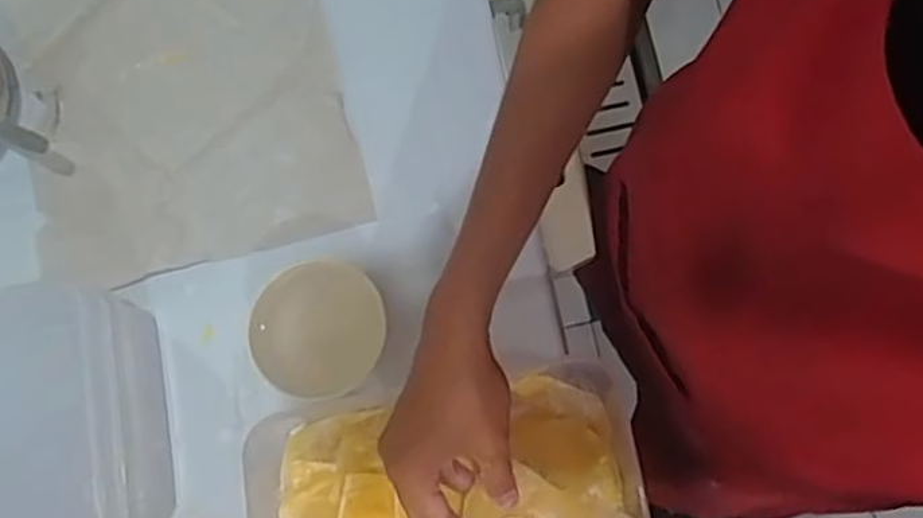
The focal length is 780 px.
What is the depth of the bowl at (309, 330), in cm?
53.4
